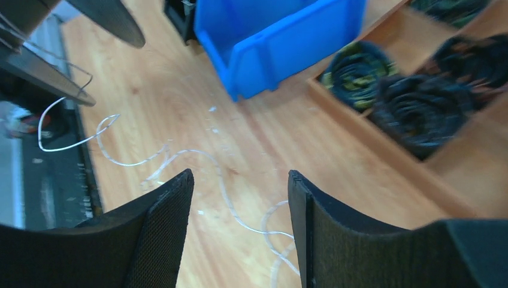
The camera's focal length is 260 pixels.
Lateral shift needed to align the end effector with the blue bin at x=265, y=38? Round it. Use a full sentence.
Taken left-right from the claw, the blue bin is located 1 inch right.
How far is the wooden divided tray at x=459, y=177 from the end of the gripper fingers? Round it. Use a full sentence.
The distance separating the wooden divided tray from the fingertips is 11 inches.
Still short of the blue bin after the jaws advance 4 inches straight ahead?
Yes
